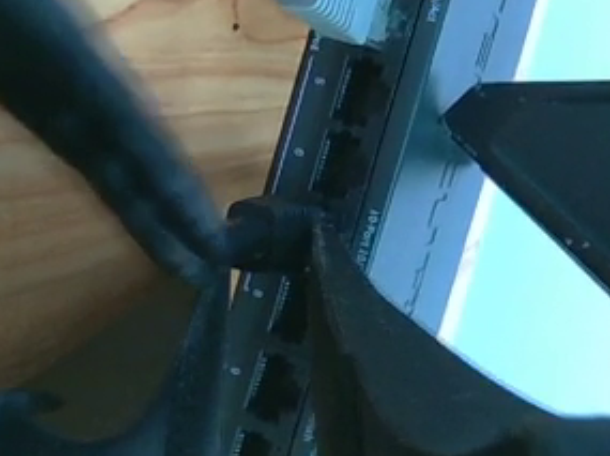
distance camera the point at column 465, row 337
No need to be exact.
The camera is 54 cm from the point at column 465, row 337.
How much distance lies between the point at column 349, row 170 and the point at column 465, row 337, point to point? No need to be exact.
Close to 40 cm.
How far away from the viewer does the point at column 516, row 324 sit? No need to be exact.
Somewhere near 53 cm.
